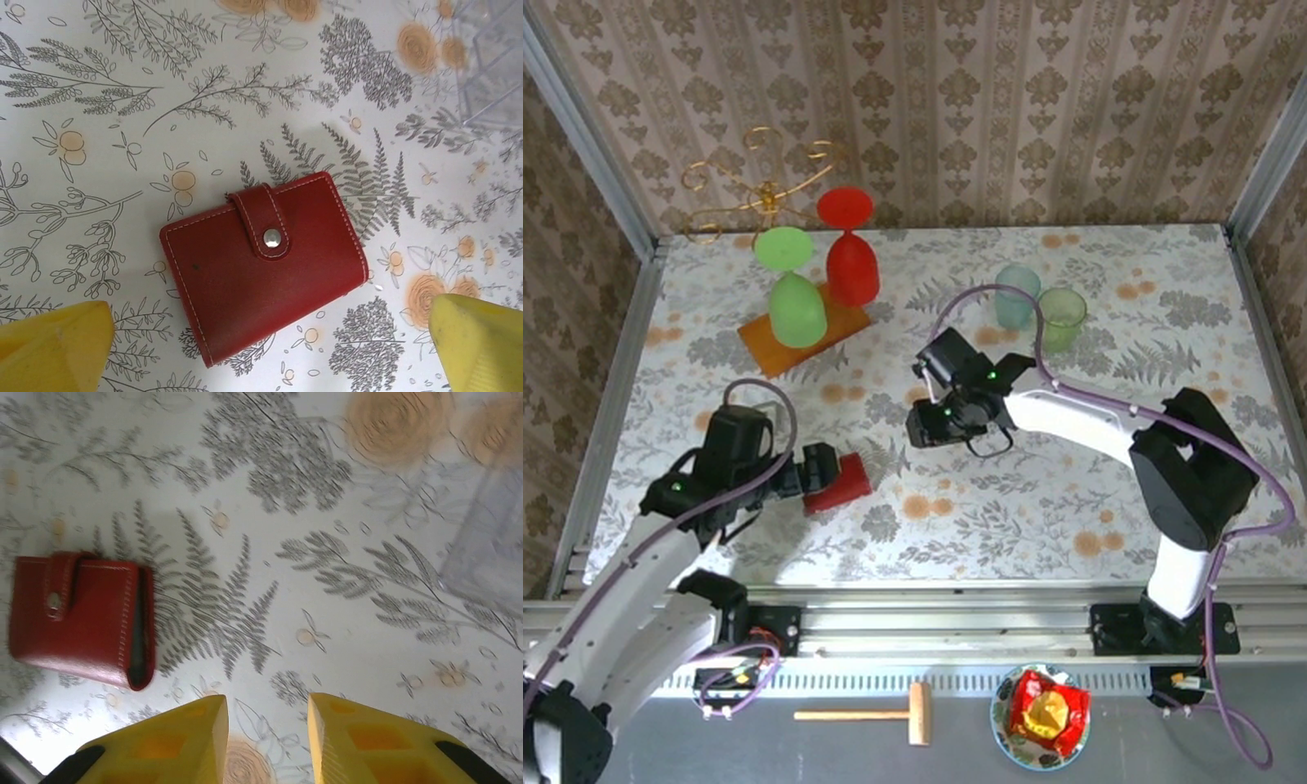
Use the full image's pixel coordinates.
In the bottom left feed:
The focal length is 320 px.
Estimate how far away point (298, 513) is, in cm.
15.1
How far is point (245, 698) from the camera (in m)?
0.173
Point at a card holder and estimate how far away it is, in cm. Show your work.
Location: (78, 621)
Edge pixels: (78, 675), (90, 554)
Apparent size = sqrt((90 - 78)^2 + (675 - 554)^2) = 122 px
Real size: about 7.4 cm
Distance = focal length * real size / apparent size = 320 * 7.4 / 122 = 19.4 cm
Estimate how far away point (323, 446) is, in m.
0.143
